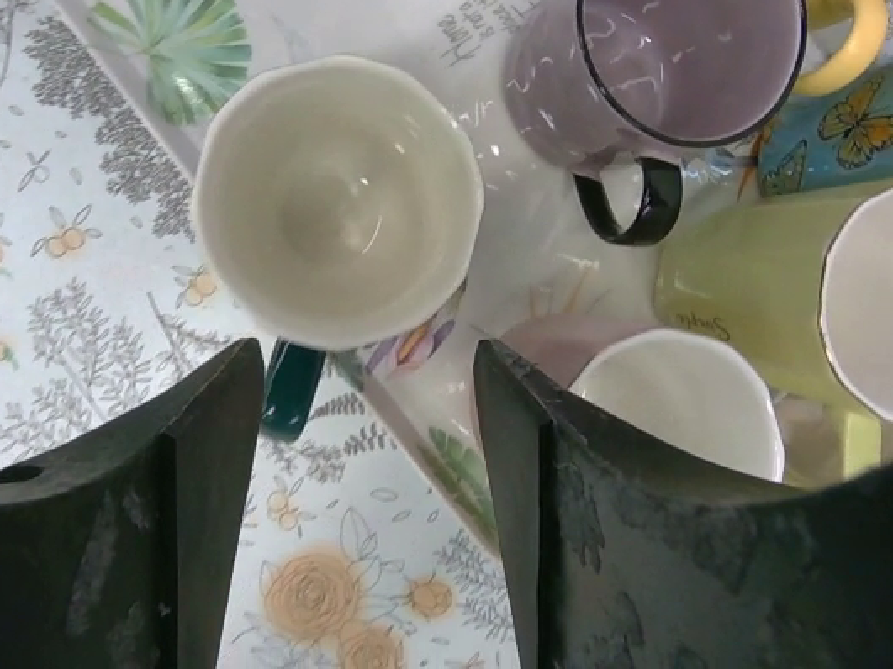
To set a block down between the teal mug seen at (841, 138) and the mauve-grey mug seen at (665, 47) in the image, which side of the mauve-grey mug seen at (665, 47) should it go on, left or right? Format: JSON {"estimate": "right"}
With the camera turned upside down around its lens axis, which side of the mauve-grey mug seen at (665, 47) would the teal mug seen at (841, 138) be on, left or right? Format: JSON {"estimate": "left"}
